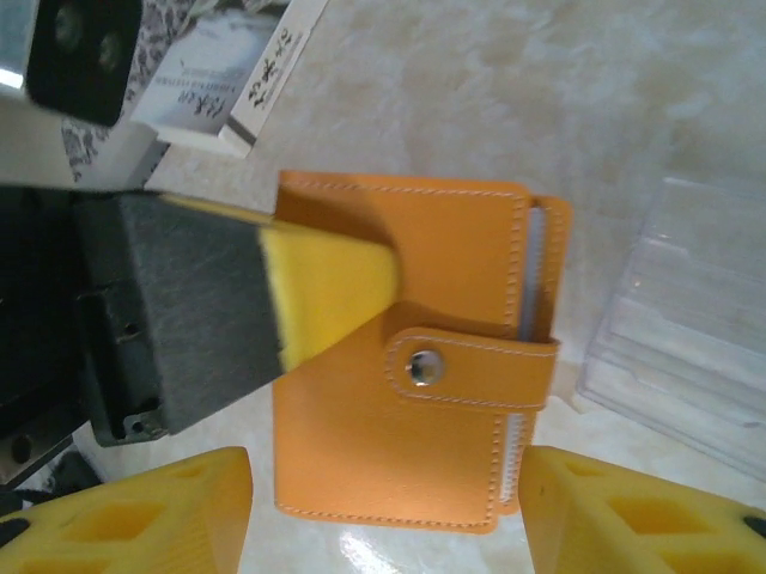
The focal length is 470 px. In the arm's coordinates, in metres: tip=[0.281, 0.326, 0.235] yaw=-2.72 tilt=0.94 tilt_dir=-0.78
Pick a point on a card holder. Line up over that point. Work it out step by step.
Card holder: pixel (389, 439)
Where the gripper would land: (465, 475)
Error right in the picture ≈ -0.018 m
Error up in the picture ≈ 0.010 m
Picture right, in the arm's axes = (cos(yaw), sin(yaw)) = (cos(-2.72), sin(-2.72)) = (-0.912, -0.409)
Picture up, in the arm's axes = (-sin(yaw), cos(yaw)) = (0.409, -0.912)
Move = error right × picture right + error up × picture up = -0.018 × (-0.912, -0.409) + 0.010 × (0.409, -0.912) = (0.021, -0.002) m
Target = tip + move = (0.281, 0.326) + (0.021, -0.002) = (0.302, 0.324) m
Length of the move = √(0.021² + (-0.002)²) = 0.021 m
Lined up before the move (within 0.02 m)? 0.021 ≥ 0.02, so no
